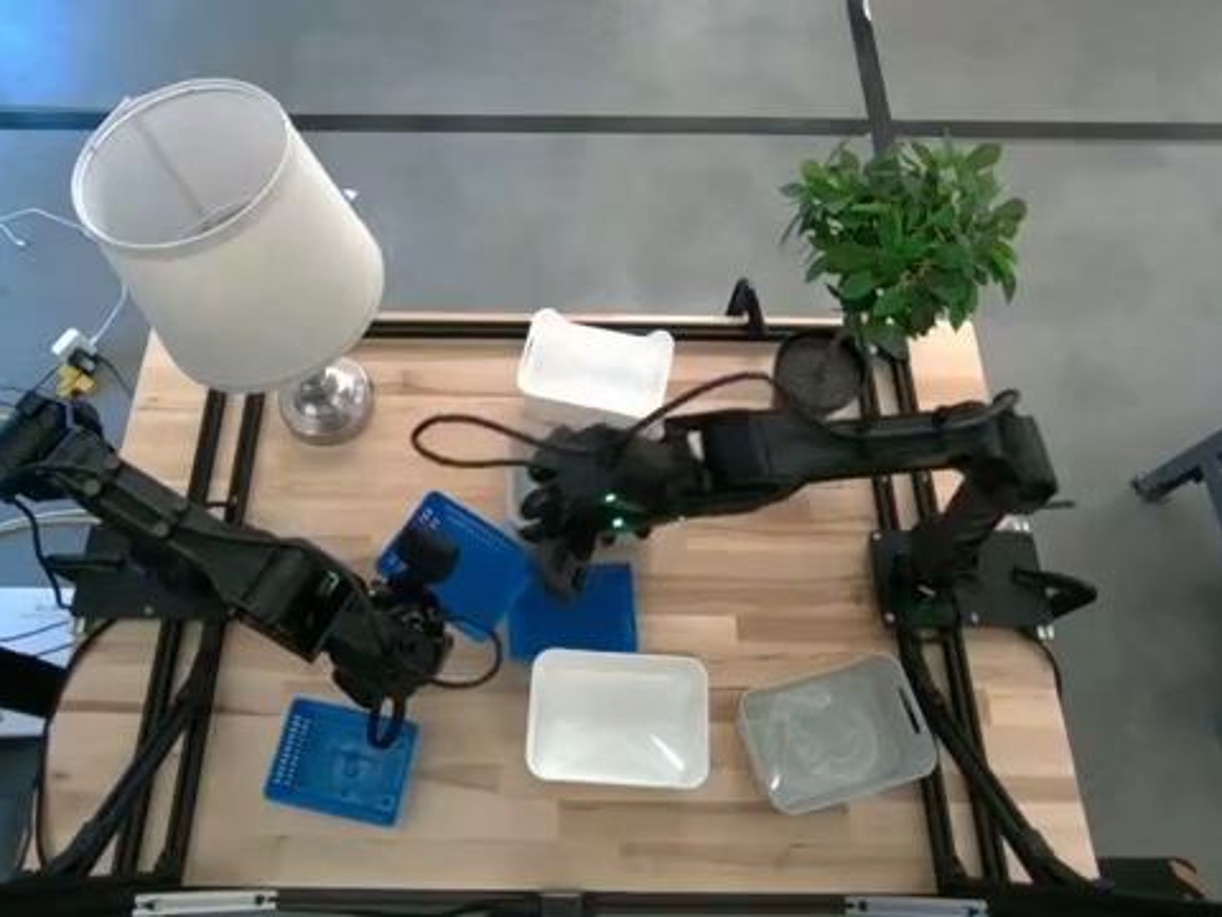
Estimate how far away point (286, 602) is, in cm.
63.8
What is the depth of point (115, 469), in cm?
63.8
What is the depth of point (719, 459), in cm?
62.6
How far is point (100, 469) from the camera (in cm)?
63.5
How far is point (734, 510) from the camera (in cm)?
62.4
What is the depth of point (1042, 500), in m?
0.669
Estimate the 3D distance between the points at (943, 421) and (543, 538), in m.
0.334
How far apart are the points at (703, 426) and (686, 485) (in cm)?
5.5
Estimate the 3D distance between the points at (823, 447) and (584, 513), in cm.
21.1
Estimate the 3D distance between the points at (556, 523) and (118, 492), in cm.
36.1
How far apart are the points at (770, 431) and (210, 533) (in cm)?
44.8
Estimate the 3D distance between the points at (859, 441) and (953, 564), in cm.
34.8
